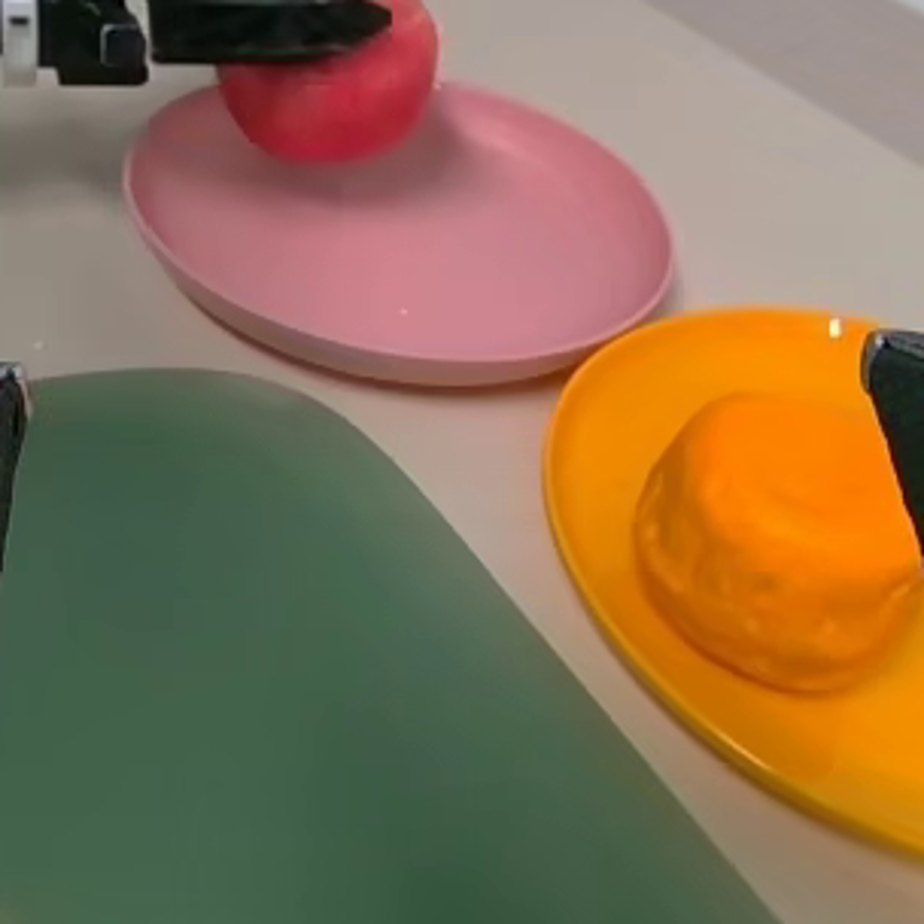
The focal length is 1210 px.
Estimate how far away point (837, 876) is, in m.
0.252
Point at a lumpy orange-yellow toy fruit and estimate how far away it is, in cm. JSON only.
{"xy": [773, 527], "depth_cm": 26.6}
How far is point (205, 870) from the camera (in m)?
0.236
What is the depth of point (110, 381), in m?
0.352
